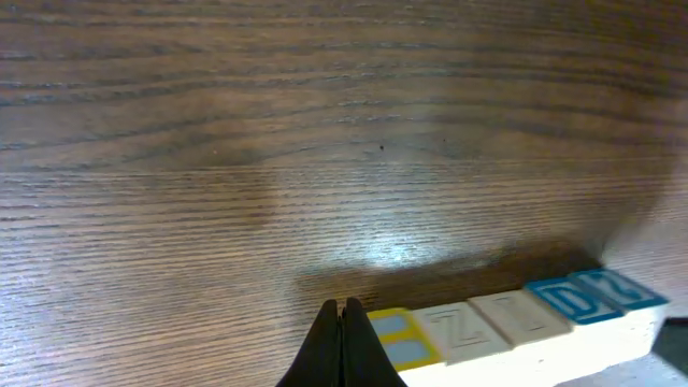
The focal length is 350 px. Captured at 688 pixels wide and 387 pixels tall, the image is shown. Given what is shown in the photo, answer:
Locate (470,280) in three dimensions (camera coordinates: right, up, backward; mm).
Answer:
(53, -37, -149)

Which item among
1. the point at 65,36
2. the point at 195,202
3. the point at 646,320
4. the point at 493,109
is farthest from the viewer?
the point at 646,320

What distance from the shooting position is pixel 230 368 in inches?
4.89

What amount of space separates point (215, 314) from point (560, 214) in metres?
0.147

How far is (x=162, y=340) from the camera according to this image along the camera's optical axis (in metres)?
0.112

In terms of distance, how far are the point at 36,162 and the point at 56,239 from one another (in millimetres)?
21

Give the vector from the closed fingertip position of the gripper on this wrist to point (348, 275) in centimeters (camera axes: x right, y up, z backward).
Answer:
(0.2, 0.4, -3.2)

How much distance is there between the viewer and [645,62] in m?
0.140

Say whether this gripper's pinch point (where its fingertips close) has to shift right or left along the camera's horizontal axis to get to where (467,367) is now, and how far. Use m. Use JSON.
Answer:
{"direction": "right", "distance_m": 0.043}

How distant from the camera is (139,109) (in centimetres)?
8.9

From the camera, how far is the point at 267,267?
11.5 cm

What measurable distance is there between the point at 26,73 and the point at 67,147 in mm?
18

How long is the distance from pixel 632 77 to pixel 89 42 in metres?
0.187

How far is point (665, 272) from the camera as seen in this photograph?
20.0 centimetres

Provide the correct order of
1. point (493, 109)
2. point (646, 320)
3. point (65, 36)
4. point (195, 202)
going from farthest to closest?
point (646, 320) > point (493, 109) > point (195, 202) > point (65, 36)

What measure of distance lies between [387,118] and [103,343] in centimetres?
11.2

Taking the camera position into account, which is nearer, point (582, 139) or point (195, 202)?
point (195, 202)

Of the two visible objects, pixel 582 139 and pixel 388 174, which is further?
pixel 582 139

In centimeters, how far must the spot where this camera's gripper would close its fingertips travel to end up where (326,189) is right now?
4.0

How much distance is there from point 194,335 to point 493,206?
12.0cm

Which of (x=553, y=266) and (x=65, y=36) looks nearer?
(x=65, y=36)

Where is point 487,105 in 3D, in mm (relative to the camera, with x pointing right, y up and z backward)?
(50, 31, -122)

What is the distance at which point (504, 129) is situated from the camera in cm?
12.8

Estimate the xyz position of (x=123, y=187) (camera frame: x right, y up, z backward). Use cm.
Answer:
(-6.0, 0.2, -9.3)

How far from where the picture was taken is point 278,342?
0.417ft

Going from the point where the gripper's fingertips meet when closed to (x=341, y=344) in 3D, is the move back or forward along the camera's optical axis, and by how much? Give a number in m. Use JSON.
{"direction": "back", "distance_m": 0.018}

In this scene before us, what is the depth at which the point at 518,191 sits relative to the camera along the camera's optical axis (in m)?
0.141
